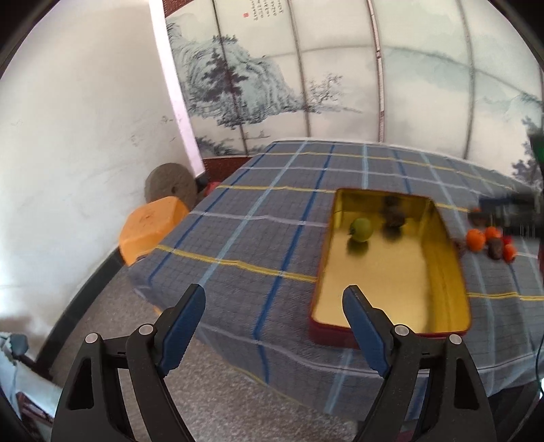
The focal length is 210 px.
<question>Less than 200 cm from the camera: is that where the grey millstone located at [170, 184] is?
(1) Yes (2) No</question>
<answer>1</answer>
<question>Looking at this photo, is the dark brown fruit located at [393, 219] or the gold tin tray located at [391, 292] farther from where the picture was taken?
(1) the dark brown fruit (2) the gold tin tray</question>
<answer>1</answer>
<question>The green fruit located at [361, 230]: less than 60 cm from camera?
(1) No (2) Yes</question>
<answer>2</answer>
<question>Determine whether the orange stool located at [153, 224] or the surface at [151, 132] is closer to the camera.
(1) the orange stool located at [153, 224] (2) the surface at [151, 132]</question>
<answer>1</answer>
<question>How far off is the surface at [185, 305] from whoever took this picture?
(1) 25.9 cm (2) 5.0 cm (3) 15.0 cm (4) 8.7 cm</question>
<answer>4</answer>
<question>In terms of distance from the camera, by what margin does the surface at [288, 80] exceed the surface at [226, 234]?
(1) 128.4 cm (2) 65.3 cm (3) 252.7 cm</question>
<answer>2</answer>
<question>is the surface at [121, 275] nearer to camera compared to the surface at [343, 256]
(1) Yes (2) No</question>
<answer>2</answer>
<question>Where along the depth axis is the surface at [185, 92], counting from the camera?
(1) 253.0 cm (2) 126.6 cm</question>
<answer>2</answer>
